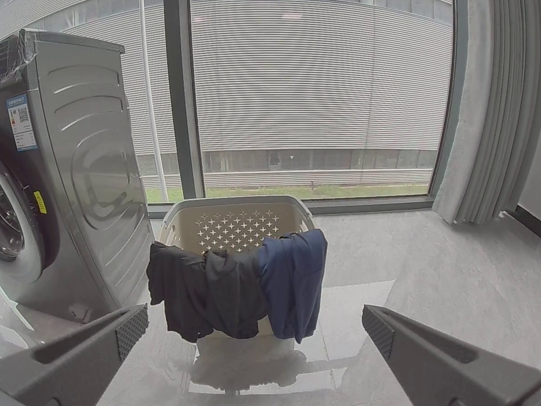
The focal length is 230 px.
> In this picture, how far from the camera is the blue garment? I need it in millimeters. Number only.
460
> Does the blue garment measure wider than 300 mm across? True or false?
False
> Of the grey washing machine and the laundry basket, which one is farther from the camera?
laundry basket
